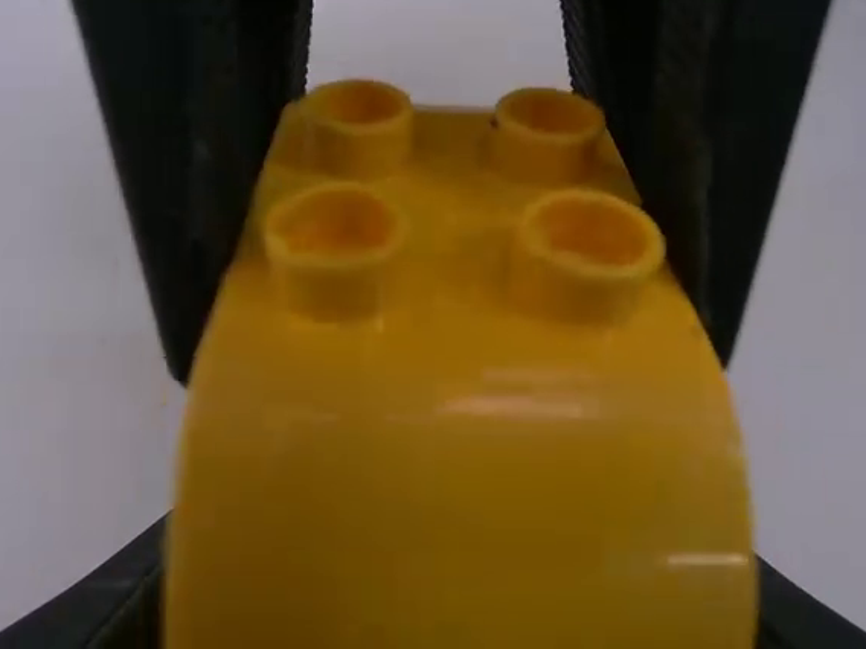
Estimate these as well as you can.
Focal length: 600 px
Prompt: Fingertips to the rounded yellow block @ (x=456, y=514), what's the distance?
Response: 0.065 m

